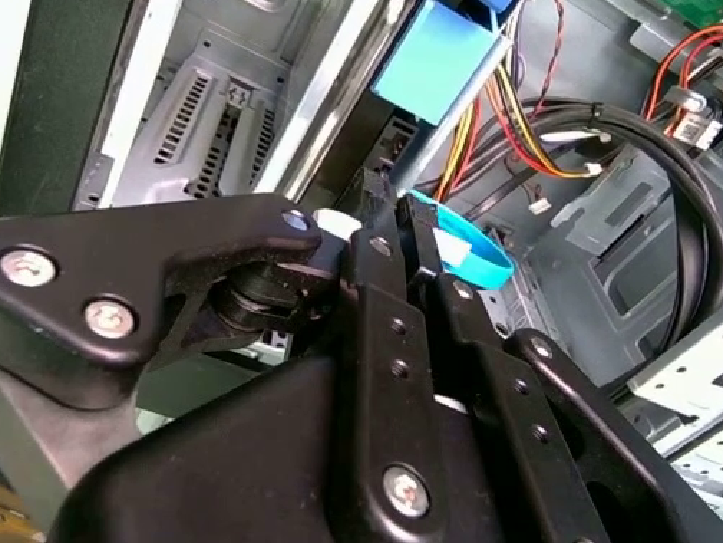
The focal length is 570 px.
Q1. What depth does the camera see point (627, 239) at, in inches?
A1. about 12.1 inches

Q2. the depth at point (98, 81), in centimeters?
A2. about 12.0 centimeters

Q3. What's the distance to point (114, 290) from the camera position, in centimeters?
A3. about 7.2 centimeters

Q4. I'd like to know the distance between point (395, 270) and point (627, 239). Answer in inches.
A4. about 9.2 inches

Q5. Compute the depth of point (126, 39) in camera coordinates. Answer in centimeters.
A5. about 11.7 centimeters

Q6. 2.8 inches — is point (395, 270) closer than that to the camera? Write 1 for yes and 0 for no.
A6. 0

